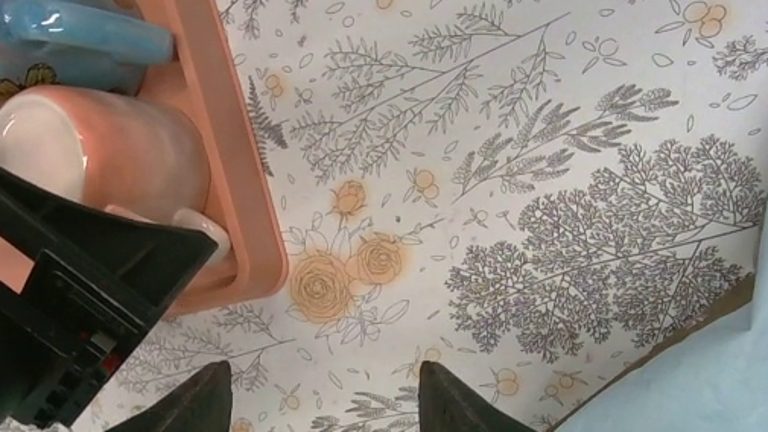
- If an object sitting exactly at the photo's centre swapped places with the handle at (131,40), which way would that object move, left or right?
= left
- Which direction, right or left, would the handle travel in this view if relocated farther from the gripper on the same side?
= left
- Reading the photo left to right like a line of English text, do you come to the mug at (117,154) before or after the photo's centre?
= before
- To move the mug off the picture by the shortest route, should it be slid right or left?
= left
